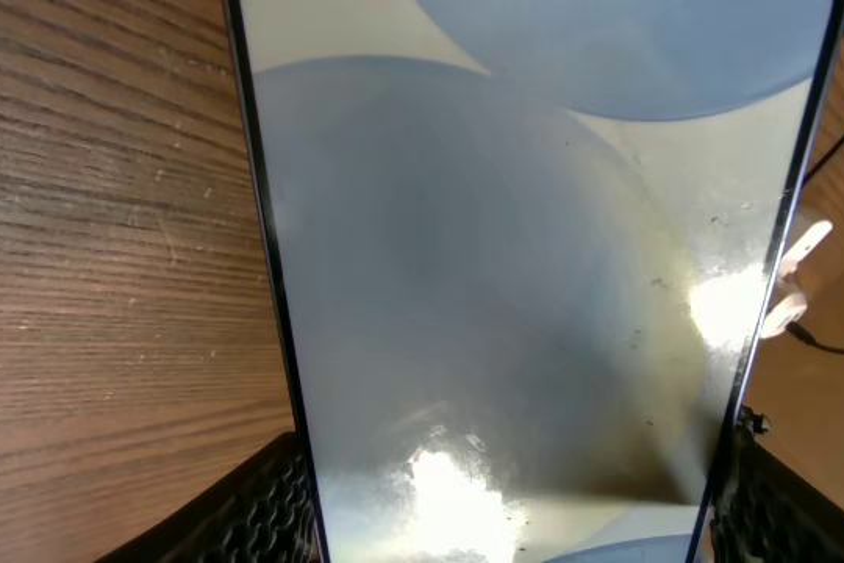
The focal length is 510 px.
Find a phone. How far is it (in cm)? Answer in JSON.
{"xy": [530, 155], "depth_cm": 6.7}
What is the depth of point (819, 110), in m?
0.066
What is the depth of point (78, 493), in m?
0.196
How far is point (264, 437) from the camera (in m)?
0.237
